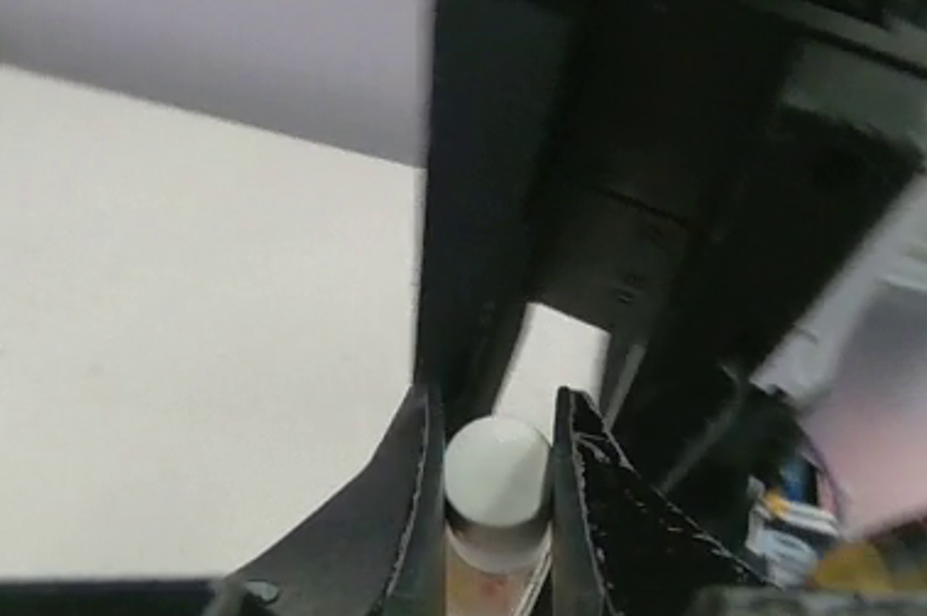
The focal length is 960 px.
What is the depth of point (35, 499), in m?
0.591
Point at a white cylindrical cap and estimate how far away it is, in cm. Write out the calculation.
Pixel: (492, 470)
Opposite edges: (492, 570), (497, 416)
Size in pixels = sqrt((497 - 492)^2 + (570 - 416)^2) = 154 px
Physical size: about 2.3 cm
Distance from the camera = focal length * physical size / size in pixels = 960 * 2.3 / 154 = 14.3 cm
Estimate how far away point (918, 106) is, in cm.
12.4
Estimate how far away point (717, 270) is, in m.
0.140
